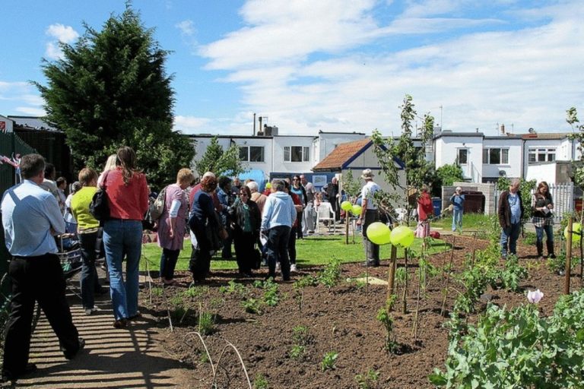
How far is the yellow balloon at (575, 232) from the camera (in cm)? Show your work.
Edge pixels: (573, 222), (573, 242)
Actual span ≈ 32.4 cm
Apparent span = 242 - 222 = 20 px
Focal length ≈ 570 px
Depth = focal length * actual span / apparent span = 570 * 32.4 / 20 = 923.4 cm
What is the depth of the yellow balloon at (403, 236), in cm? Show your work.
Edge pixels: (389, 236), (414, 236)
Actual span ≈ 24.3 cm
Apparent span = 414 - 389 = 25 px
Depth = focal length * actual span / apparent span = 570 * 24.3 / 25 = 554.0 cm
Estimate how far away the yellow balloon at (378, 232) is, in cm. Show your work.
Edge pixels: (366, 233), (390, 233)
Actual span ≈ 25.4 cm
Apparent span = 390 - 366 = 24 px
Depth = focal length * actual span / apparent span = 570 * 25.4 / 24 = 603.2 cm
